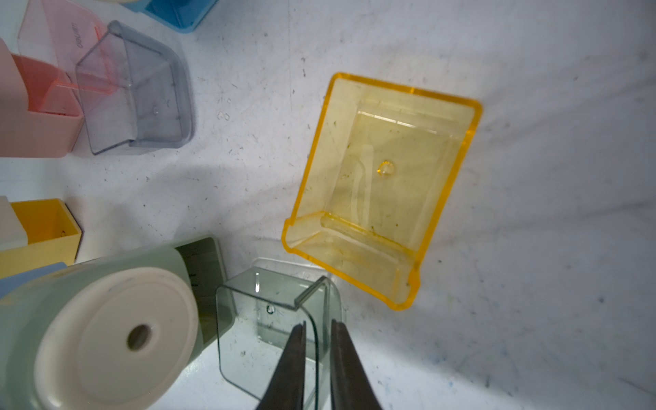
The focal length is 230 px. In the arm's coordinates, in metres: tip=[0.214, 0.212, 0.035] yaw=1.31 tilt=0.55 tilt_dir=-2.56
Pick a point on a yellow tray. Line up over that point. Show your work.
Yellow tray: at (395, 134)
Where the gripper would land: (337, 311)
Error right in the picture ~ 0.025 m
Error up in the picture ~ 0.077 m
Picture right, in the arm's axes = (cos(yaw), sin(yaw)) = (cos(1.31), sin(1.31)) = (0.258, 0.966)
Picture up, in the arm's axes = (-sin(yaw), cos(yaw)) = (-0.966, 0.258)
Move = error right * picture right + error up * picture up = 0.025 * (0.258, 0.966) + 0.077 * (-0.966, 0.258) = (-0.068, 0.044) m
Goal = tip + move = (0.214, 0.212) + (-0.068, 0.044) = (0.146, 0.256) m
Length of the move = sqrt((-0.068)**2 + 0.044**2) = 0.081 m
Lined up before the move (within 0.02 m)? 0.081 >= 0.02, so no
